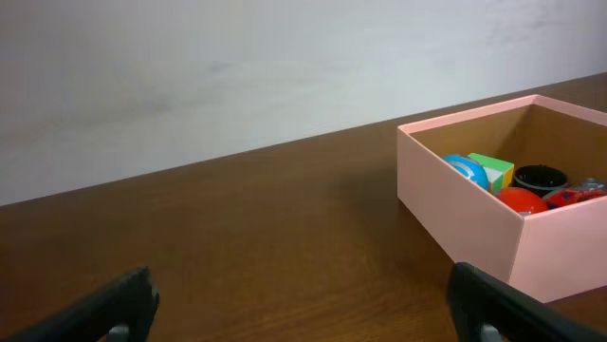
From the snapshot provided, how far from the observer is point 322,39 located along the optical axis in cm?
56.4

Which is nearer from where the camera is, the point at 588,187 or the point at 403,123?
the point at 588,187

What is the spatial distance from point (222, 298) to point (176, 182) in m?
0.304

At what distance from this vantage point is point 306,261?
34.1 centimetres

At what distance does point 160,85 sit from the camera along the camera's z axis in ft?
1.803

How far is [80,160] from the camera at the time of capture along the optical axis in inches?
22.87

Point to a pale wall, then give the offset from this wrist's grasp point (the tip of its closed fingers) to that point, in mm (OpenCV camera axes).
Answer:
(237, 66), offset (-121, -225, 463)

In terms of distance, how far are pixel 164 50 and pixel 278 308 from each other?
46.4 cm

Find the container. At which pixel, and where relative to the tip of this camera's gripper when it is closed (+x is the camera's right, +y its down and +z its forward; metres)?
[475,223], offset (0.143, 0.010, 0.160)

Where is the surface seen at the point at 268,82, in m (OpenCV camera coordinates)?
(-0.068, -0.168, 0.581)

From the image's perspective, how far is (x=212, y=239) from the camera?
399 millimetres

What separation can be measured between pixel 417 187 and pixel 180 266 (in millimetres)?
293

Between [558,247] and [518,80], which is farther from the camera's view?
[518,80]

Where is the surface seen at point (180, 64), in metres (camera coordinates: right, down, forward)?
(-0.219, -0.189, 0.540)

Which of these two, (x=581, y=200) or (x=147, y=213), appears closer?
(x=581, y=200)

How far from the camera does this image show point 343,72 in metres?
0.598

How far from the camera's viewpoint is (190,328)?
290mm

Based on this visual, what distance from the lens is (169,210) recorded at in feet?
1.571

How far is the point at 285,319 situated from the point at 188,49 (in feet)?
1.531
